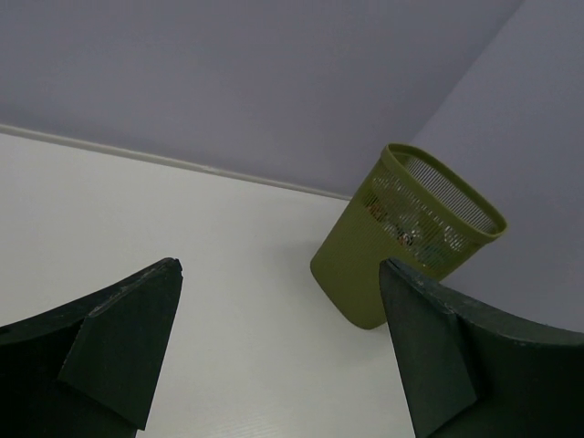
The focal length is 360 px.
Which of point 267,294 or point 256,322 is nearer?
point 256,322

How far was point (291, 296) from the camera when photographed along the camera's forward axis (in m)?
0.673

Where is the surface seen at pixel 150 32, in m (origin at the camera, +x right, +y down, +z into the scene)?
(-0.254, -0.337, 0.621)

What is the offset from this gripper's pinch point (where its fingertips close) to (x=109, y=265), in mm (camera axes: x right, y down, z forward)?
(-267, 44, 371)

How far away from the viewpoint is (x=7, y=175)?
54.4 cm

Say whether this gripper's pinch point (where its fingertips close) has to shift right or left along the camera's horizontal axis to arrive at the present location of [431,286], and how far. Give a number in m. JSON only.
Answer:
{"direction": "right", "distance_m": 0.047}

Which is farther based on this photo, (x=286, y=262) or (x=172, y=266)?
(x=286, y=262)

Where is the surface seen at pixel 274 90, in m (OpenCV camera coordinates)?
(-0.046, -0.300, 0.801)

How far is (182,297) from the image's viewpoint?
1.791ft

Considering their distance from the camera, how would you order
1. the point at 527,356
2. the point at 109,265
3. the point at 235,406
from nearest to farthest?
the point at 527,356 < the point at 235,406 < the point at 109,265

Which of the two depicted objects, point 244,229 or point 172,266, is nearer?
point 172,266

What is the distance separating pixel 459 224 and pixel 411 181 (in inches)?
3.83

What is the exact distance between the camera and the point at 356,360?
0.633 m

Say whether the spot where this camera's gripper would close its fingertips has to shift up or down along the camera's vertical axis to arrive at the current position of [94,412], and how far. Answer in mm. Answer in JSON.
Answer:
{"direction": "down", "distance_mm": 30}

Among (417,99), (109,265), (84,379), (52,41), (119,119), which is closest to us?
(84,379)

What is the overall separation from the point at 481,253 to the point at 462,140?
310 mm

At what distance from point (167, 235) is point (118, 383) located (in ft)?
1.823

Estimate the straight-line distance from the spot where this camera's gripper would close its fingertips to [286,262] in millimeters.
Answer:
593

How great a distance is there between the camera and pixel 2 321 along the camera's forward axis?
39.7 centimetres

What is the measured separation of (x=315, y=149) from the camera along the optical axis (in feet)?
3.212

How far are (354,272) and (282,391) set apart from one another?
25.3 cm

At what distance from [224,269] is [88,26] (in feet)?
1.514

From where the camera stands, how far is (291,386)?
0.528m

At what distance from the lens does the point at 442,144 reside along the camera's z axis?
3.315ft

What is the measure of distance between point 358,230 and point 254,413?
347 millimetres

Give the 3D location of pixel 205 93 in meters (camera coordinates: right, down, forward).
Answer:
(-0.186, -0.273, 0.743)

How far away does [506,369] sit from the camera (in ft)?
0.203
